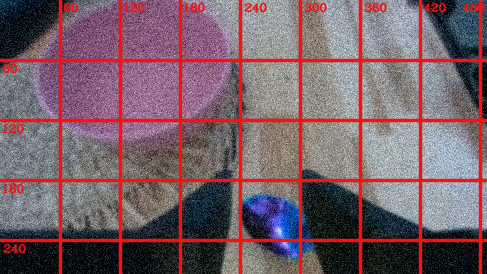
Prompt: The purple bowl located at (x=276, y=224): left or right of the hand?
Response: Right

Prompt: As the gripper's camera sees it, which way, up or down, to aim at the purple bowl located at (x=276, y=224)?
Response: Down

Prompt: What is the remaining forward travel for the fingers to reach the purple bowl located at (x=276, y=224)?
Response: 5.6 cm

